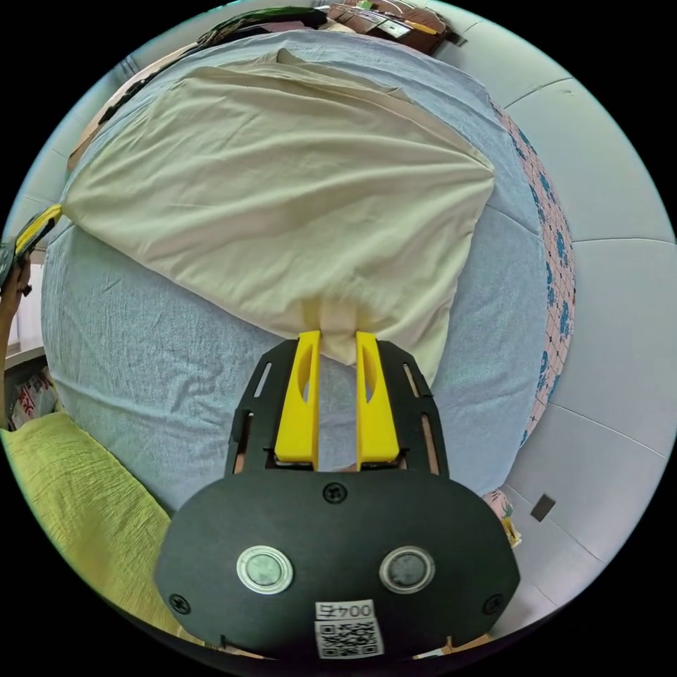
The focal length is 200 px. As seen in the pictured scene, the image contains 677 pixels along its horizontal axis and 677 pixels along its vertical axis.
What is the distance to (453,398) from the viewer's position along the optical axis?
0.925ft

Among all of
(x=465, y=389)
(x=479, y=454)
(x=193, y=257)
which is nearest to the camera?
(x=193, y=257)

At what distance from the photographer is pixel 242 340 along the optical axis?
0.679 feet

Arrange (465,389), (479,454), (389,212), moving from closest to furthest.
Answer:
(389,212), (465,389), (479,454)

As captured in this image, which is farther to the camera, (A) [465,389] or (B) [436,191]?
(A) [465,389]

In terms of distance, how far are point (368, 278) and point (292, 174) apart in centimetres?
16.1

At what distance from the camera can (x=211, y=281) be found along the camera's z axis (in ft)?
0.617

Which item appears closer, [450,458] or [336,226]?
[336,226]

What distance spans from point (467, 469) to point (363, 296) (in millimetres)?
450

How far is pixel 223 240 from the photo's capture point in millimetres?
184

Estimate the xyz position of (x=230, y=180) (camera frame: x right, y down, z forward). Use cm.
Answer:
(-13.2, -20.0, 16.9)

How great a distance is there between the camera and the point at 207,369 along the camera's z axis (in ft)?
0.666

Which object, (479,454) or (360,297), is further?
(479,454)

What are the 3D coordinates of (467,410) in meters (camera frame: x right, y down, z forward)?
(0.229, 0.118, 0.295)

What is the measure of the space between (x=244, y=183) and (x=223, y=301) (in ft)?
0.489

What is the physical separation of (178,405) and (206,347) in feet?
0.318

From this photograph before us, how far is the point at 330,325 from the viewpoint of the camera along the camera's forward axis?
0.216 metres

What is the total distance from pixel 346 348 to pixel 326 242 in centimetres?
12.3

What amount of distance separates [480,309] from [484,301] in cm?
1.7

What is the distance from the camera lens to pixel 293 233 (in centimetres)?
19.7

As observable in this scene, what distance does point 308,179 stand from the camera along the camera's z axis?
0.185m

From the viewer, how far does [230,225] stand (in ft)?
0.593

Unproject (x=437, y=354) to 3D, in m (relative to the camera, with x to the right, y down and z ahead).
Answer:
(0.129, 0.014, 0.237)
